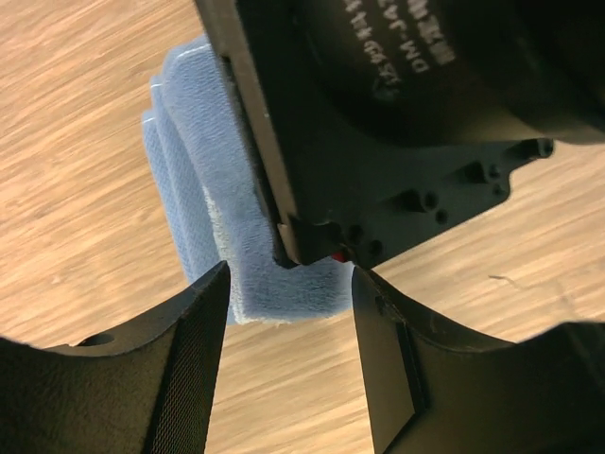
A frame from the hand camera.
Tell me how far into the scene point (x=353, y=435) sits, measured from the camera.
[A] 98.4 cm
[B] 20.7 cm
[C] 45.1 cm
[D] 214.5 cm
B
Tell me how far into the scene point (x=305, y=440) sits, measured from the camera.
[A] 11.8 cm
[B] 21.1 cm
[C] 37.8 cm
B
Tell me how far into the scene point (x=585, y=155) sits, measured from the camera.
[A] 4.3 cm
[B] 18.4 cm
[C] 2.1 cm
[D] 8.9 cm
B
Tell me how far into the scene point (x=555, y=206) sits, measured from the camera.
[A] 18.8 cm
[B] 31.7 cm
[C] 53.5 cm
A
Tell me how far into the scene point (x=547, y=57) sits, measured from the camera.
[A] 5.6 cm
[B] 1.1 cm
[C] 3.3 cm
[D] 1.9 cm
C
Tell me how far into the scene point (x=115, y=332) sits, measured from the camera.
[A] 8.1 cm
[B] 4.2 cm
A
